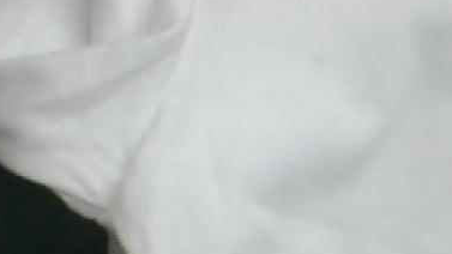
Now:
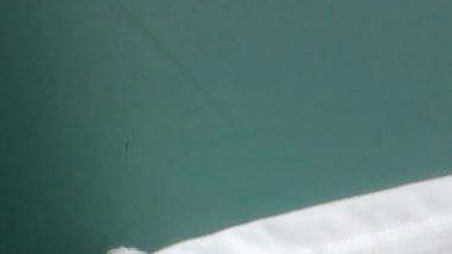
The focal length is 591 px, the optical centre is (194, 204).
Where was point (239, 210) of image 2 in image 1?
out of view
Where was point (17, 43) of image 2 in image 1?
out of view
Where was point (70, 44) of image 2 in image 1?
out of view
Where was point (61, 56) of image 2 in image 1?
out of view
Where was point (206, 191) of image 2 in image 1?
out of view
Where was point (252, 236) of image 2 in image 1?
out of view
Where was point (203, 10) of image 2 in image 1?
out of view
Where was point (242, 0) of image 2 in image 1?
out of view
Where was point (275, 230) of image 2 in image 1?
out of view
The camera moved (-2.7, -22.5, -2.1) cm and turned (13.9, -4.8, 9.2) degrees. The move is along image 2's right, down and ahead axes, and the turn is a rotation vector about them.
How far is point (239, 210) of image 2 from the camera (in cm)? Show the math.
Same point in image 1: out of view, so can't triangulate
Depth ≈ 21.2 cm
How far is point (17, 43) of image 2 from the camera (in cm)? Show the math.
Same point in image 1: out of view, so can't triangulate
Depth ≈ 21.1 cm
